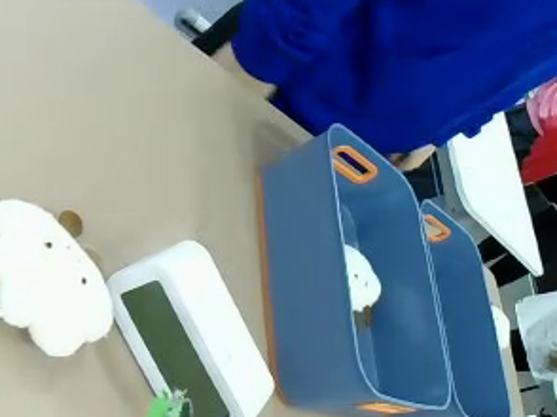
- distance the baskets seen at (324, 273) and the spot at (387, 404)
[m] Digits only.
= 0.134
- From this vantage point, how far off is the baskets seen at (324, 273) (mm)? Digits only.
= 604
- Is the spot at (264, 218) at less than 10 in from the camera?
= no
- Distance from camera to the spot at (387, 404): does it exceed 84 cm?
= no
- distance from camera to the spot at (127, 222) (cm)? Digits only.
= 53.5
